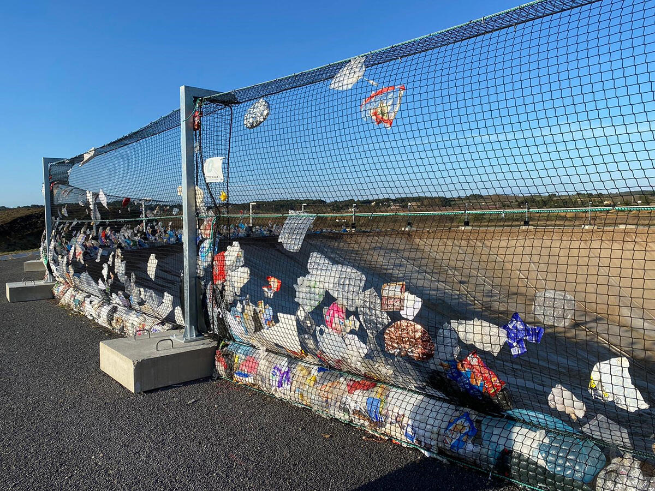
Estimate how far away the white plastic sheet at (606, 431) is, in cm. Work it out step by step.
Endpoints: (584, 425), (632, 448)
Actual span ≈ 27.8 cm
Span in pixels = √((632 - 584)² + (448 - 425)²) = 53 px
Focal length ≈ 480 px
Depth = focal length × actual span / span in pixels = 480 × 27.8 / 53 = 251.8 cm
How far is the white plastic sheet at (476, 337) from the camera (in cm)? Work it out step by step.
Endpoints: (450, 321), (503, 344)
Actual span ≈ 34.7 cm
Span in pixels = √((503 - 450)² + (344 - 321)²) = 58 px
Depth = focal length × actual span / span in pixels = 480 × 34.7 / 58 = 287.2 cm
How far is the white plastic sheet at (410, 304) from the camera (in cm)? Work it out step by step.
Endpoints: (414, 294), (405, 318)
Actual span ≈ 16.5 cm
Span in pixels = √((414 - 405)² + (318 - 294)²) = 26 px
Depth = focal length × actual span / span in pixels = 480 × 16.5 / 26 = 304.6 cm
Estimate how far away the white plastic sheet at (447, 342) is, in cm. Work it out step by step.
Endpoints: (446, 323), (446, 361)
Actual span ≈ 23.8 cm
Span in pixels = 361 - 323 = 38 px
Depth = focal length × actual span / span in pixels = 480 × 23.8 / 38 = 300.6 cm
